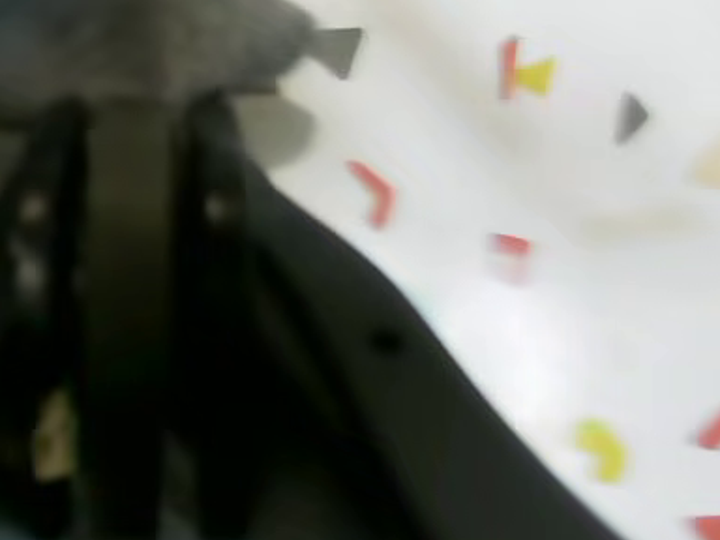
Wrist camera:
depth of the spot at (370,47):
159 mm
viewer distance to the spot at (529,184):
167 mm
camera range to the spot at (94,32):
124 mm
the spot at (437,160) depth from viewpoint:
164 mm
